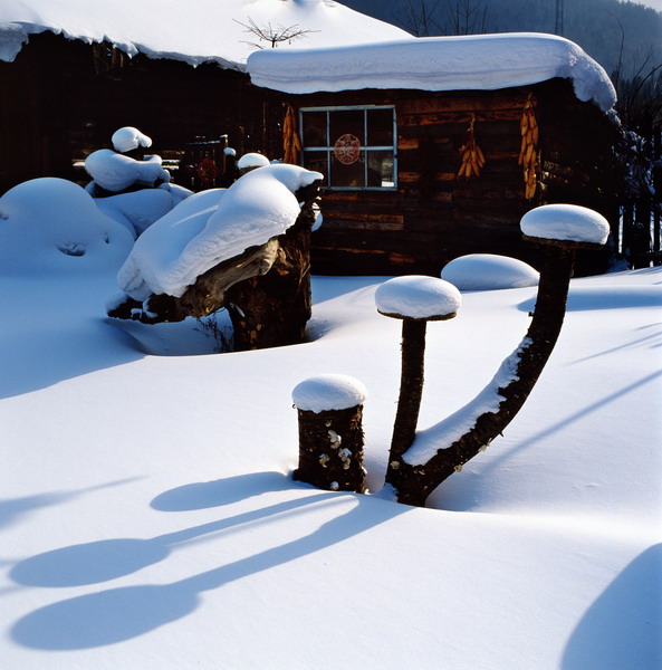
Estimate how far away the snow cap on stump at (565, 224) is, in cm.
224.4
